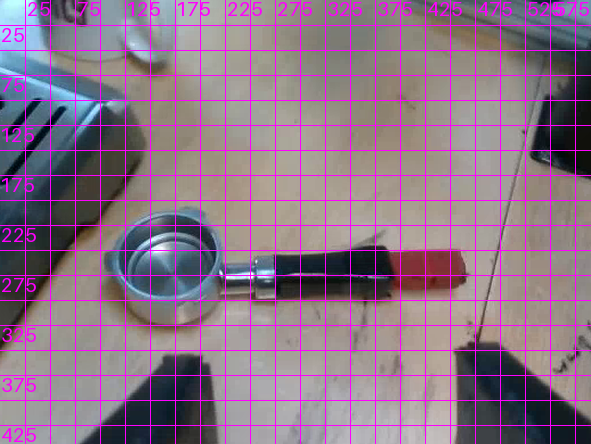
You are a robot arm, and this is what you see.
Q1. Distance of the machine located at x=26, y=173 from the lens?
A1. Approximately 38.3 cm

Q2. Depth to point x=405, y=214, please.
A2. Approximately 47.5 cm

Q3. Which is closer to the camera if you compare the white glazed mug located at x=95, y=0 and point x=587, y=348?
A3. Point x=587, y=348

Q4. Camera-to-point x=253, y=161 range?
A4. Approximately 48.7 cm

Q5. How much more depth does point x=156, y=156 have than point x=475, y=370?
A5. Approximately 37.1 cm

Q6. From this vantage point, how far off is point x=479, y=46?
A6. Approximately 60.6 cm

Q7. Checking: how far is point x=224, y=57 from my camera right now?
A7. Approximately 55.2 cm

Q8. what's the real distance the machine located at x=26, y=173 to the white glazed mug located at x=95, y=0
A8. Approximately 16.5 cm

